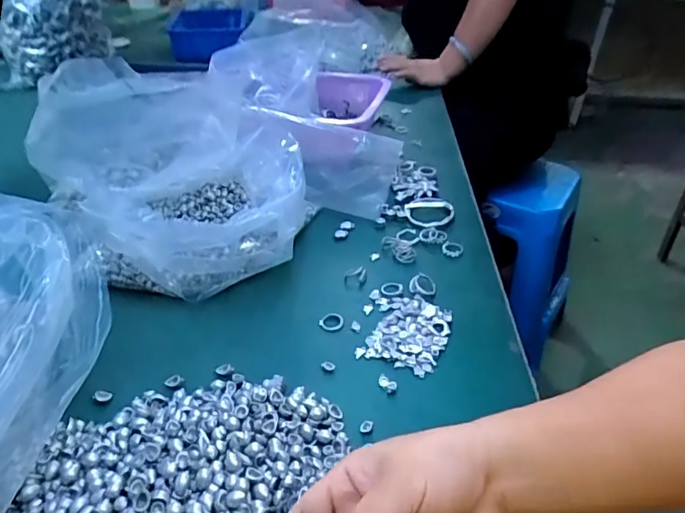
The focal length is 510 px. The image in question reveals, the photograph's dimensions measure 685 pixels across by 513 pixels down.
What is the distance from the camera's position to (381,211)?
614 mm

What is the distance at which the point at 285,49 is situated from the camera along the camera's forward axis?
2.463 ft

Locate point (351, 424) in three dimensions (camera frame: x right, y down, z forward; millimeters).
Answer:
(7, 125, 376)

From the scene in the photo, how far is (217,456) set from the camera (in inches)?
13.29

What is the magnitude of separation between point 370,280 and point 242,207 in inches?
6.19

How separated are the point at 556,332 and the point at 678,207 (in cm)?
57.5

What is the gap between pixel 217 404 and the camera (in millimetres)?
378

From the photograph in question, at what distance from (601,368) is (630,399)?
1.211 meters

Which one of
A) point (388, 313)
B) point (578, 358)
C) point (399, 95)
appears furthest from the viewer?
point (578, 358)

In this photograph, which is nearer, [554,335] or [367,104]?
[367,104]

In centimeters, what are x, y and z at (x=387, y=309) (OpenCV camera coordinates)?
(4.3, 5.0, 48.2)

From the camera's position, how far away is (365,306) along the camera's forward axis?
1.589 ft

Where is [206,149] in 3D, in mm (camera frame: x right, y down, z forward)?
(-145, -115, 541)

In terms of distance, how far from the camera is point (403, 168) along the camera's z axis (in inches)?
27.10

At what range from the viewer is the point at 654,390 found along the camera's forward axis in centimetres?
30.0

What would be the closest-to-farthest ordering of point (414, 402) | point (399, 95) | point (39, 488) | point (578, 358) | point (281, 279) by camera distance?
point (39, 488) → point (414, 402) → point (281, 279) → point (399, 95) → point (578, 358)

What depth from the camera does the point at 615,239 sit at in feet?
4.932

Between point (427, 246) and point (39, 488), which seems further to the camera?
point (427, 246)

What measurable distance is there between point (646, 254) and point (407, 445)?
1.470m

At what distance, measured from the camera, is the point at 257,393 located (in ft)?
1.278

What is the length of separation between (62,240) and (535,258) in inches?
36.97

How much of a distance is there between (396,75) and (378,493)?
29.29 inches

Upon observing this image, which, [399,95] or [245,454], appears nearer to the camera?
[245,454]
